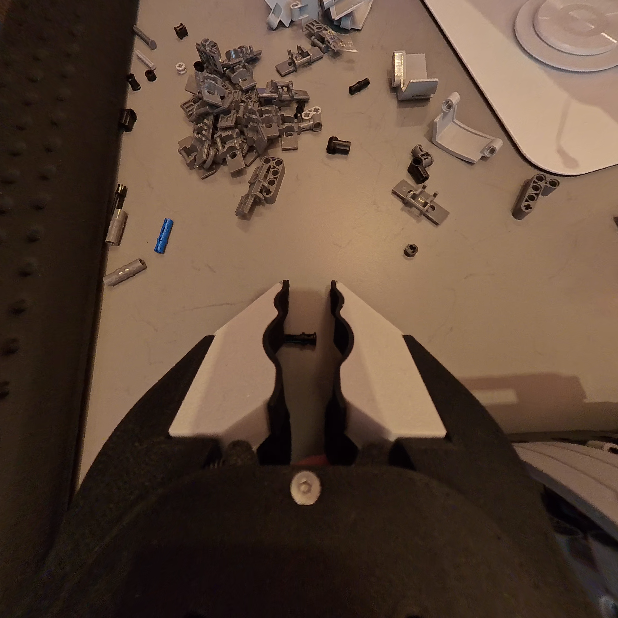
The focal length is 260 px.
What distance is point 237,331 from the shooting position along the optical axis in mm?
95

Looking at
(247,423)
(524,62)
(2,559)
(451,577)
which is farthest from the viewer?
(524,62)

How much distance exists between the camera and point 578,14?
0.628 feet

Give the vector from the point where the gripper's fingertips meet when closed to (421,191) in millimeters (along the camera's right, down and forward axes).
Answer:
(71, -60, 13)

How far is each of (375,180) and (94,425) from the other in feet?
0.742

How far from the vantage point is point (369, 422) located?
6.6 cm

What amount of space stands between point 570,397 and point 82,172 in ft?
1.034

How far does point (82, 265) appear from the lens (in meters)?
0.155

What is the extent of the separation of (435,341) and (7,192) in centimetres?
27.5

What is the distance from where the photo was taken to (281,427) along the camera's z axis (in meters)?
0.139

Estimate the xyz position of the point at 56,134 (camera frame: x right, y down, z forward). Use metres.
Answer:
(-0.167, -0.116, 0.172)

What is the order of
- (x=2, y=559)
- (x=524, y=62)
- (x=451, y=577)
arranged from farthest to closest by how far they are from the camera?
(x=524, y=62) > (x=2, y=559) > (x=451, y=577)

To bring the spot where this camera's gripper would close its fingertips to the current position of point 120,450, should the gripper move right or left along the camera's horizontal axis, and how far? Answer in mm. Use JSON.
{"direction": "left", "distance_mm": 43}

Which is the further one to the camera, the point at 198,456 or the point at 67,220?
the point at 67,220

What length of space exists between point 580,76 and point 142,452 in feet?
1.092

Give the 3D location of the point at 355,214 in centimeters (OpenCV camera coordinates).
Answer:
(3.1, -6.2, 17.1)

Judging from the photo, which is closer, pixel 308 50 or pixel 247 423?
pixel 247 423

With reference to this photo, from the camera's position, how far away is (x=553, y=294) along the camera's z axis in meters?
0.151

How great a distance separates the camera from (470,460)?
0.190ft

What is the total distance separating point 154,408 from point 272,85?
0.227 m

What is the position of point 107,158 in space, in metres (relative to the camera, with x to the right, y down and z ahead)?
(-0.140, -0.105, 0.180)

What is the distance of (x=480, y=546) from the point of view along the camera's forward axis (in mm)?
43

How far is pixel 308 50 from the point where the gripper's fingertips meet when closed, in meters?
0.201

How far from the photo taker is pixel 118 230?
170mm

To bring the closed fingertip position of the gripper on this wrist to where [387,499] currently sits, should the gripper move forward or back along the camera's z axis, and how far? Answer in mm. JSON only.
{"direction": "back", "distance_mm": 104}

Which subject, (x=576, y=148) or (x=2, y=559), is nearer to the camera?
(x=2, y=559)

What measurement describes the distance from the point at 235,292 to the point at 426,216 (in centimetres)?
13.1
